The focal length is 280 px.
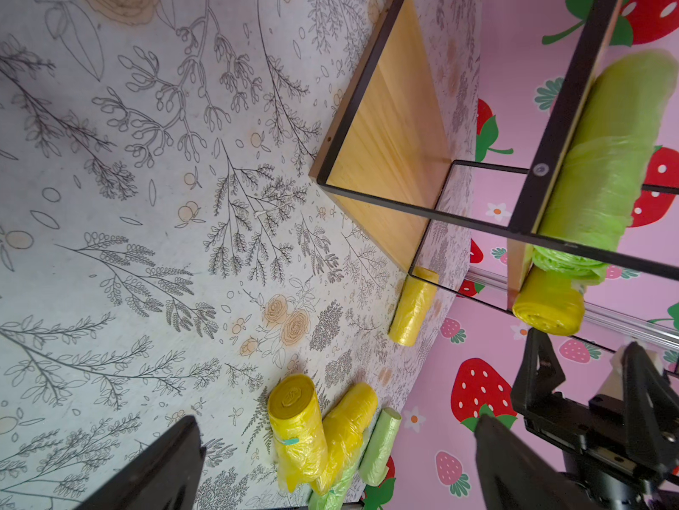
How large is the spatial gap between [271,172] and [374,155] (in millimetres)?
126

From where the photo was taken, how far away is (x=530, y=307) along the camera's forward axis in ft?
0.845

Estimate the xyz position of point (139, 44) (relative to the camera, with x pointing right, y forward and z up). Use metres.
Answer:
(-0.098, 0.144, 0.096)

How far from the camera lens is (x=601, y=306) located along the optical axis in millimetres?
752

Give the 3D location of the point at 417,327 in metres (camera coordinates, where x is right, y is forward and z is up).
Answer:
(0.134, 0.488, -0.119)

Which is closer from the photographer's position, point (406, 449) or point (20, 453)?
point (20, 453)

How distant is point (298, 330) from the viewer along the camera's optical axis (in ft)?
0.992

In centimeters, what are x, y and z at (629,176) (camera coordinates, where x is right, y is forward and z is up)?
(19.6, 19.2, 5.0)

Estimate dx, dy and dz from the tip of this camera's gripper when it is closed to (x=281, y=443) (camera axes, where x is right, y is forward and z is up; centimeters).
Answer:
(-6.0, 18.9, -12.5)

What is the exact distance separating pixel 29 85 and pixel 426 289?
1.538 ft

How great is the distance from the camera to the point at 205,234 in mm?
195

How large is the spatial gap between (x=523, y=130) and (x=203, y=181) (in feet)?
1.963

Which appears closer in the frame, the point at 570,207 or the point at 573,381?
the point at 570,207

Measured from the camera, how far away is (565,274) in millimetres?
251

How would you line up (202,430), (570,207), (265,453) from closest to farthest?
(570,207)
(202,430)
(265,453)

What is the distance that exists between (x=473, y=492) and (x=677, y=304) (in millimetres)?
617

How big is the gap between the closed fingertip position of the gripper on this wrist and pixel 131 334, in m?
0.151

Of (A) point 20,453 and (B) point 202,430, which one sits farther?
(B) point 202,430

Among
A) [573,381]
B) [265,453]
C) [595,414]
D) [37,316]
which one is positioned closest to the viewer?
[37,316]

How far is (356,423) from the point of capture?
1.302 feet

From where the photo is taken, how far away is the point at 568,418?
26.0cm

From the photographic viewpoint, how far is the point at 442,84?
40.8 centimetres

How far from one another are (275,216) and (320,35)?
0.134m

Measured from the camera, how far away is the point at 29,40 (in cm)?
11.8

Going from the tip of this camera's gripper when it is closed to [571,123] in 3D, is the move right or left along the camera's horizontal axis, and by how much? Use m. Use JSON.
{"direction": "right", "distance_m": 0.133}

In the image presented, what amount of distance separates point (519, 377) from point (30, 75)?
1.301 ft

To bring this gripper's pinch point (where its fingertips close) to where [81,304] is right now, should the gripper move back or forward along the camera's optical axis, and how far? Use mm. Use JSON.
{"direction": "forward", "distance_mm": 58}
